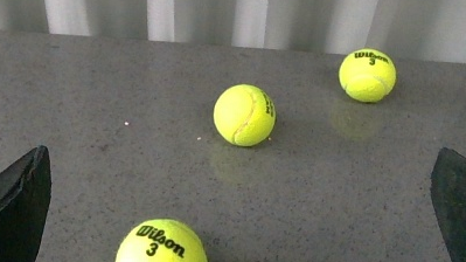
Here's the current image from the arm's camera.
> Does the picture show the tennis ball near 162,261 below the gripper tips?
Yes.
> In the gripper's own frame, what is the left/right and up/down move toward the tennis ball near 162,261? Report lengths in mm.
Move the gripper 31 millimetres to the left and 208 millimetres down.
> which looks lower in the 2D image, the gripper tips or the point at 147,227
The point at 147,227 is lower in the 2D image.
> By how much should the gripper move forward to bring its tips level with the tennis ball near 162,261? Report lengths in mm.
The tennis ball near 162,261 is 136 millimetres ahead.
